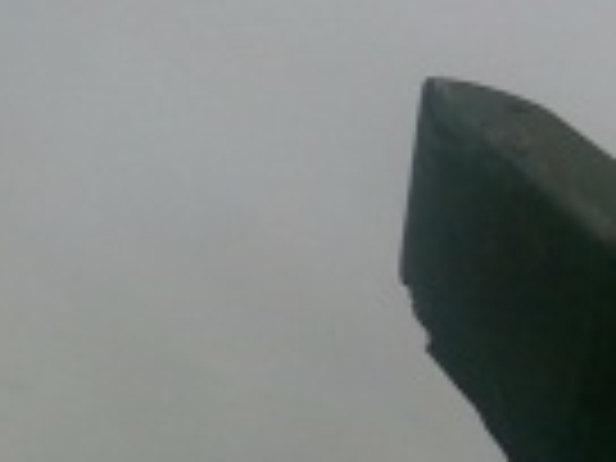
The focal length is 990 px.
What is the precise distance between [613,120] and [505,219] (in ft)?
0.750

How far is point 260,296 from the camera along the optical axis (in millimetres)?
238

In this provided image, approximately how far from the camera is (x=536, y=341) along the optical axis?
0.088m

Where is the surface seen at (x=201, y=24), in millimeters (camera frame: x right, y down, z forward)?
(-33, -63, 298)

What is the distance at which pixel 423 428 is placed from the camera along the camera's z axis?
0.225 meters

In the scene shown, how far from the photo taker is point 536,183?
0.088m

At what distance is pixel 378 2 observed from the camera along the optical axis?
323 mm

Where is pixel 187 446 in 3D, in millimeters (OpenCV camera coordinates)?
(-26, 45, 209)

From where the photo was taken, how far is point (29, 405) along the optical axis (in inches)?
8.06

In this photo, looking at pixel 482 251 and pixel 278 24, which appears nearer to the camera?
pixel 482 251

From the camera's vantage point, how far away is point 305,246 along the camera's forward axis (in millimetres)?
250

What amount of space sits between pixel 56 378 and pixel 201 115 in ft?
0.304

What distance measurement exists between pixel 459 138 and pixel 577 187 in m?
0.015

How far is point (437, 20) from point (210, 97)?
0.085 meters

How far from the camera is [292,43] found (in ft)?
0.986

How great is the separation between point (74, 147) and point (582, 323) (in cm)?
19.3

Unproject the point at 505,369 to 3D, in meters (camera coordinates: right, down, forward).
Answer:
(0.017, 0.012, 0.093)

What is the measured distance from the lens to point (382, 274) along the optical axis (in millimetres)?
251
